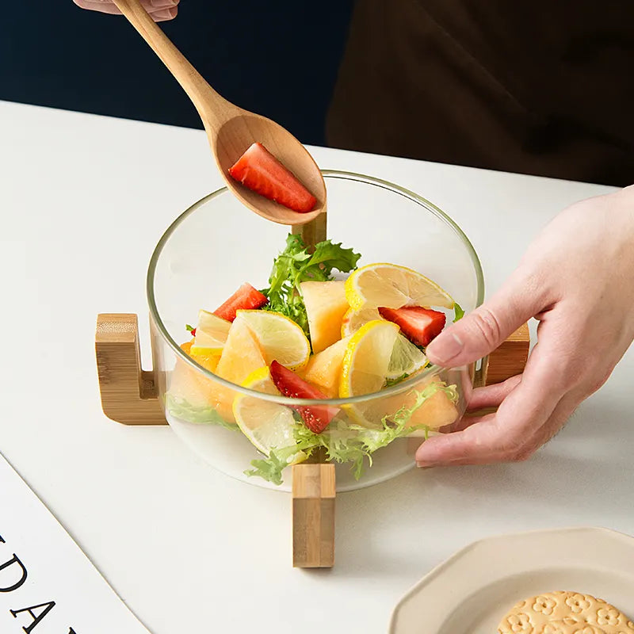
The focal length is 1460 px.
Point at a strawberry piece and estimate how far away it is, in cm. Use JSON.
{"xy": [271, 179], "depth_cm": 76.7}
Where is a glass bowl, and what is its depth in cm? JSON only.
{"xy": [249, 256], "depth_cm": 83.9}
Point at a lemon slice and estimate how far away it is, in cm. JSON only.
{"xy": [393, 288], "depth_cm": 78.0}
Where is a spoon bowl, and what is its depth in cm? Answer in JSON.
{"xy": [281, 151], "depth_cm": 78.5}
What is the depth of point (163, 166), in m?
0.936
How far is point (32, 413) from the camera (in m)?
0.781
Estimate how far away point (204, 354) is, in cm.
74.2
